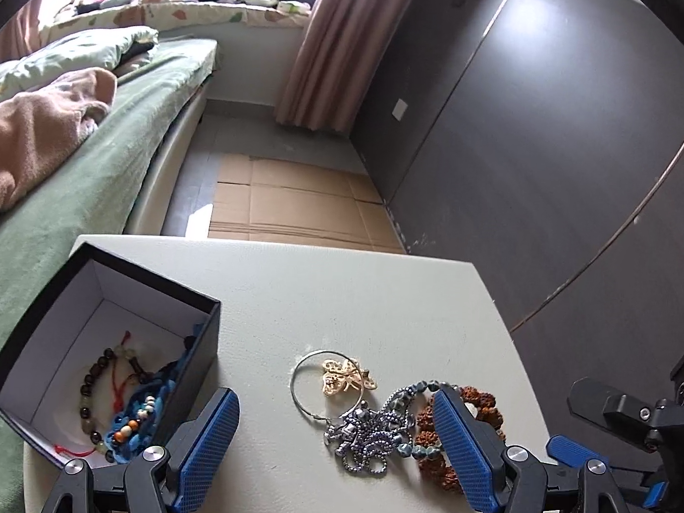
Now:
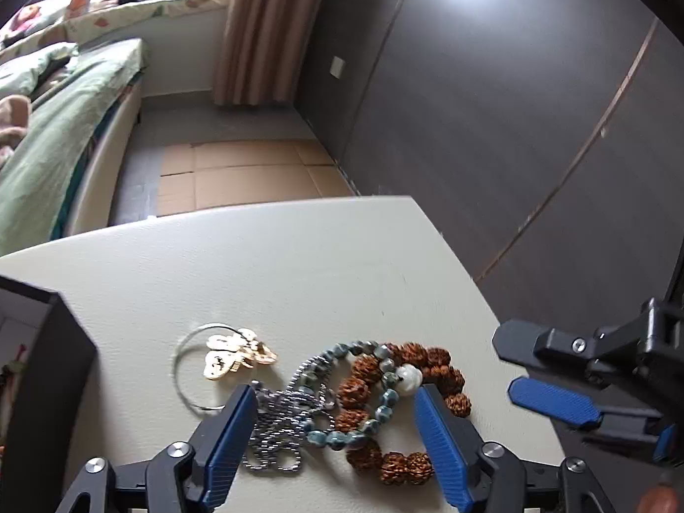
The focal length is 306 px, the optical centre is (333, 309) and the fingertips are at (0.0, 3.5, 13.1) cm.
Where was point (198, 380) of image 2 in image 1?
[311, 393]
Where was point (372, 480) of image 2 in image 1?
[433, 486]
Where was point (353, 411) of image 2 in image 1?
[430, 432]
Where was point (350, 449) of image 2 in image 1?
[428, 459]
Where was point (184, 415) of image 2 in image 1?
[297, 421]
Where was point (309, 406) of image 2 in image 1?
[399, 425]
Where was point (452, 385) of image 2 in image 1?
[495, 423]
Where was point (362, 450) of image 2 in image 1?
[435, 461]
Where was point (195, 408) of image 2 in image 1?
[309, 416]
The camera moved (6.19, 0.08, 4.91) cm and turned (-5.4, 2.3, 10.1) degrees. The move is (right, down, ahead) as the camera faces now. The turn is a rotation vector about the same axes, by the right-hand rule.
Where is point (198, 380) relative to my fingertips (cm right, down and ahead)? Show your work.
Same point in image 1: (311, 393)
Lens distortion: too large to triangulate
Depth by eye ≈ 15.7 cm
Right of the camera ≈ -7.6 cm
Down from the camera ≈ 4.0 cm
From the fingertips = (right, down, depth) - fingertips = (-7.6, 4.0, 15.7) - (0.0, 3.5, 13.1) = (-7.6, 0.5, 2.6) cm
Between the fingers? no
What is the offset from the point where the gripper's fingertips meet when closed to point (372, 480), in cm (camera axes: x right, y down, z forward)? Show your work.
Same point in image 1: (433, 486)
Lens distortion: too large to triangulate
Depth by eye ≈ 15.0 cm
Right of the camera ≈ 2.2 cm
Down from the camera ≈ 9.5 cm
From the fingertips = (right, down, depth) - fingertips = (2.2, 9.5, 15.0) - (0.0, 3.5, 13.1) = (2.2, 6.0, 1.9) cm
Between the fingers? no
